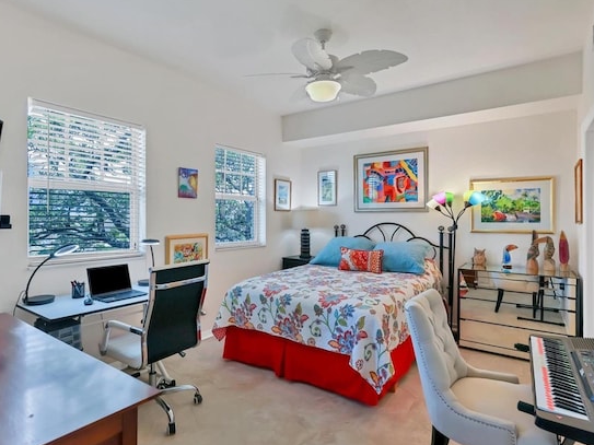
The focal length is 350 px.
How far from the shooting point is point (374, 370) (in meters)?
2.34

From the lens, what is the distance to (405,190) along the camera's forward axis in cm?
449

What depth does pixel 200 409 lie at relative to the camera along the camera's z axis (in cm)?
237

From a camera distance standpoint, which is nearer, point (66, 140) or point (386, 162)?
point (66, 140)

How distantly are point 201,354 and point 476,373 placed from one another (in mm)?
2425

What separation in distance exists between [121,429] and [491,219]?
159 inches

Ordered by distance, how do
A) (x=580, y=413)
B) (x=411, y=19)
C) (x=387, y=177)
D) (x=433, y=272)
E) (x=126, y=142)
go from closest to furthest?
(x=580, y=413), (x=411, y=19), (x=126, y=142), (x=433, y=272), (x=387, y=177)

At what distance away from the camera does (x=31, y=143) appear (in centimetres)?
254

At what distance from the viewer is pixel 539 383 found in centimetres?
128

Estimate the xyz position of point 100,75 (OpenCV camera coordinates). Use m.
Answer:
(-1.66, -1.23, 2.90)

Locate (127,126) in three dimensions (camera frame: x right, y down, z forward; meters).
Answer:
(-1.54, -0.87, 3.13)

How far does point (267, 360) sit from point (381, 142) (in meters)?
3.15

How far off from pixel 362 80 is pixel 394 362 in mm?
2184

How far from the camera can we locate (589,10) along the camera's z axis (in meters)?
2.49

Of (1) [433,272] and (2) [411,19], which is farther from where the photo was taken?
(1) [433,272]

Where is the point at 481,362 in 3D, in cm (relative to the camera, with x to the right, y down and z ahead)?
(170, 129, 322)

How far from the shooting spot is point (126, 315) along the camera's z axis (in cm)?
306

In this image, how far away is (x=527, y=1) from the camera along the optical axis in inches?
94.3

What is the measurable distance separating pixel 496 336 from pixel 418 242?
4.09 ft

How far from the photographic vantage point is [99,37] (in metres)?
2.83

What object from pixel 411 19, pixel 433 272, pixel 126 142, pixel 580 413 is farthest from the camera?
pixel 433 272

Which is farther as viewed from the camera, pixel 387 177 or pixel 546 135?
pixel 387 177

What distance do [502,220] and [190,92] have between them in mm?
3655
